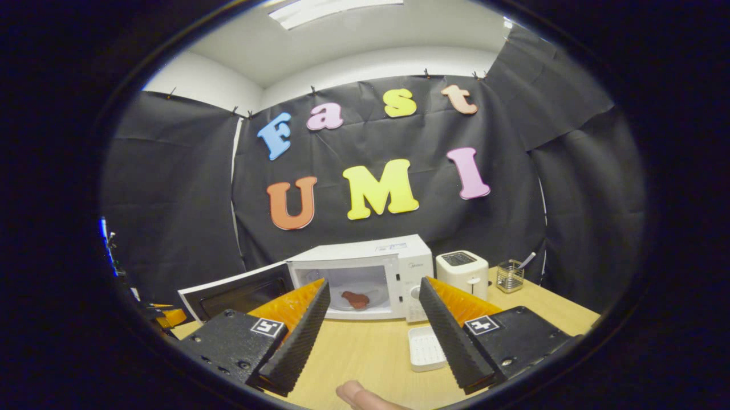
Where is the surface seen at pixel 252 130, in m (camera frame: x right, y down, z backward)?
(-0.805, -0.635, -1.004)

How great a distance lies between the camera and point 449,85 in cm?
84.5

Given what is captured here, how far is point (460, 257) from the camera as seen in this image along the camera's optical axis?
551 millimetres

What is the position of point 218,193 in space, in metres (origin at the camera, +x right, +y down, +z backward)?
(-0.928, -0.115, -0.873)

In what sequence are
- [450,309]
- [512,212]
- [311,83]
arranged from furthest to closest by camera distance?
[311,83] → [512,212] → [450,309]

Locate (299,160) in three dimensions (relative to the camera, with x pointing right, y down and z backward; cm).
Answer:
(-39.3, -32.6, -98.5)

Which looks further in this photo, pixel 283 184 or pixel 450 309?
pixel 283 184

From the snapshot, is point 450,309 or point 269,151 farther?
point 269,151

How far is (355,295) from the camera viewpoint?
57.8 centimetres

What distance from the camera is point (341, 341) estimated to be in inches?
14.52

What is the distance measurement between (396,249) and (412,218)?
400 mm

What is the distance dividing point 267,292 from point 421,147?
968 mm

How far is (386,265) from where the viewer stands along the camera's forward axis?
45.2cm

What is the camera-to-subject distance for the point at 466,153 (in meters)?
0.82

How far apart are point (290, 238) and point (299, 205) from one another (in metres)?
0.22

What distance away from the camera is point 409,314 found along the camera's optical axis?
40.2 centimetres

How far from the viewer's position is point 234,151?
1.02 metres

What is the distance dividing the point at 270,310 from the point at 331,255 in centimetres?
45.9

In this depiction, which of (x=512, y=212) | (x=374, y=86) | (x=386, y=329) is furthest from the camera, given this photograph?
(x=374, y=86)

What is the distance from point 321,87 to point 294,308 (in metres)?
1.54

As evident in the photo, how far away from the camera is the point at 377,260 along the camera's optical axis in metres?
0.45

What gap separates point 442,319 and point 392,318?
456 mm

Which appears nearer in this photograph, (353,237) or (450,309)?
(450,309)
